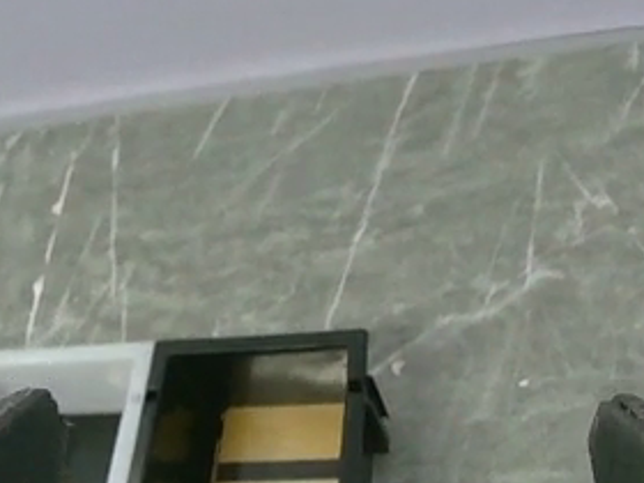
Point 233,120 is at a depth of 71 centimetres.
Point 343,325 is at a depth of 57 centimetres.
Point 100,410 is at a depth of 55 centimetres.
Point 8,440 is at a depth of 13 centimetres.
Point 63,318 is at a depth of 63 centimetres.
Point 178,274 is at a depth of 63 centimetres.
